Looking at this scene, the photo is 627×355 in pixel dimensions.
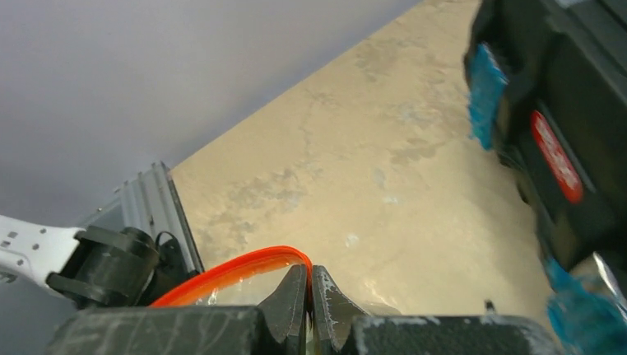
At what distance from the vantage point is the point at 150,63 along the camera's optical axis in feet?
1.817

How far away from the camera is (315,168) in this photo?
516 millimetres

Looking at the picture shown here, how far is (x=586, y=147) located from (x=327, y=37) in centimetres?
53.3

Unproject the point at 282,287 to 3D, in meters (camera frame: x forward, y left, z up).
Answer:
(0.109, 0.010, -0.034)

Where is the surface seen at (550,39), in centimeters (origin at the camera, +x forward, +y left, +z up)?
(23.3, -15.6, 9.1)

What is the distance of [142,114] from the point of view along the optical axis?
593 mm

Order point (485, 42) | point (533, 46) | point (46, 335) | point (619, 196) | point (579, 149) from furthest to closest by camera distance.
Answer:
point (46, 335)
point (485, 42)
point (533, 46)
point (579, 149)
point (619, 196)

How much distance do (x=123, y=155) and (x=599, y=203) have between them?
0.647 metres

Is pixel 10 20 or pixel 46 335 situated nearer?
pixel 10 20

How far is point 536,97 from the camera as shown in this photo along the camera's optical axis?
26.2 centimetres

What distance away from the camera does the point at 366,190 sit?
18.08 inches

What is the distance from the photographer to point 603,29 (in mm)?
214

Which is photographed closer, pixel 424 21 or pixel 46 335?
pixel 46 335

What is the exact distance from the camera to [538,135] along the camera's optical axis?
0.266 m

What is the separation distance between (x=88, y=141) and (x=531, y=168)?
2.017 feet

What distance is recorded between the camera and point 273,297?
10.0cm

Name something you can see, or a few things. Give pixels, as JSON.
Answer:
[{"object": "zipper", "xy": [231, 272]}]

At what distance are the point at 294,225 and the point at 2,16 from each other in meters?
0.447
